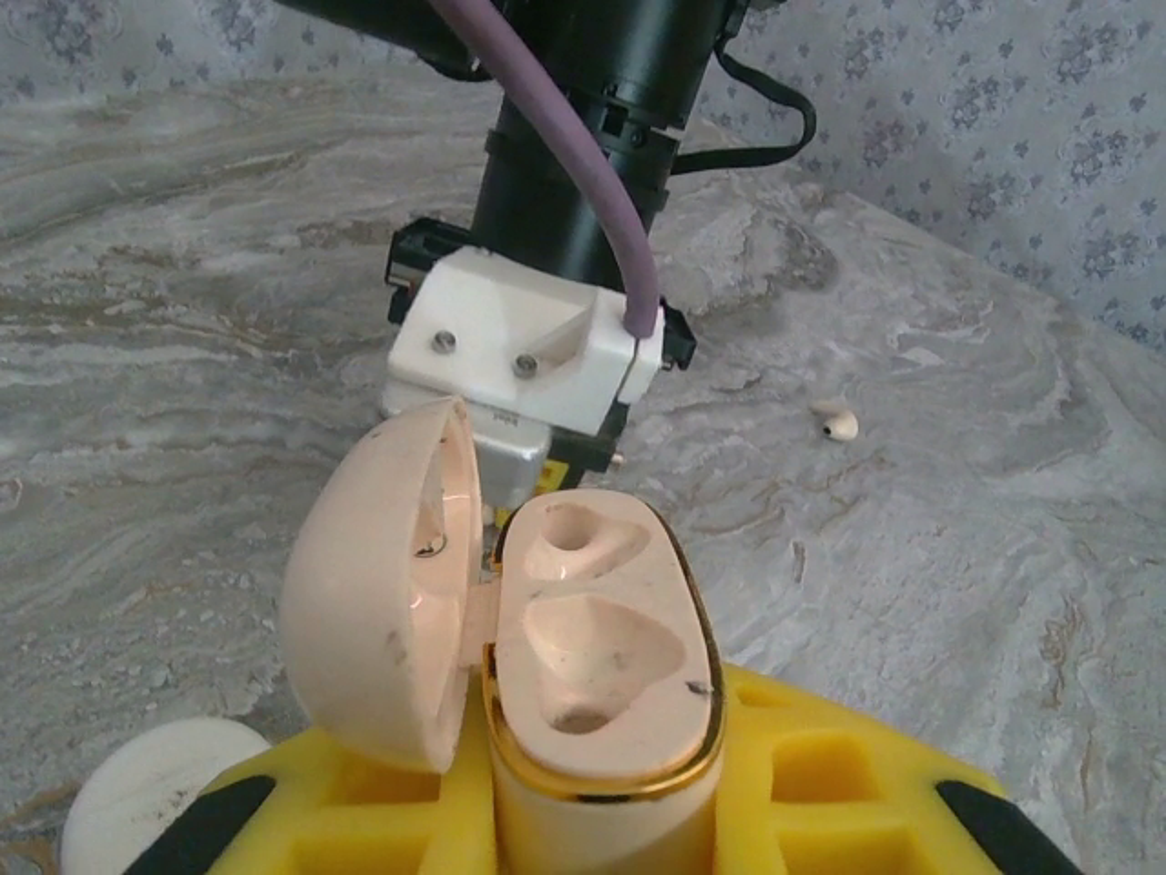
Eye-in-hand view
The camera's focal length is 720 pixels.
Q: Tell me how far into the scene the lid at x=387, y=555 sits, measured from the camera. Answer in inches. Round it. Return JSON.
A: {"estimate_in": 2}
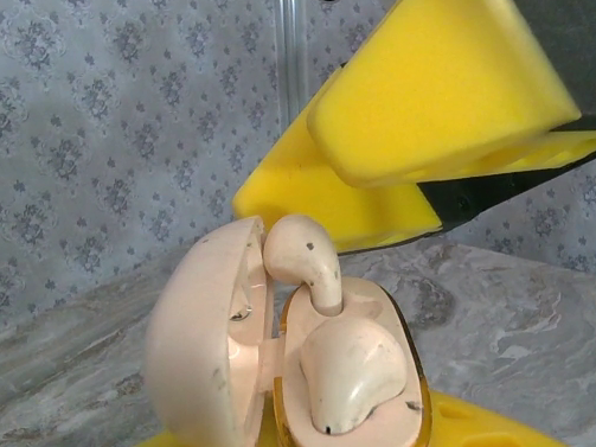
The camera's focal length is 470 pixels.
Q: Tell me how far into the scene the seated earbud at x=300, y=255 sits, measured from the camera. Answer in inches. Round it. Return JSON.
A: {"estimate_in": 3}
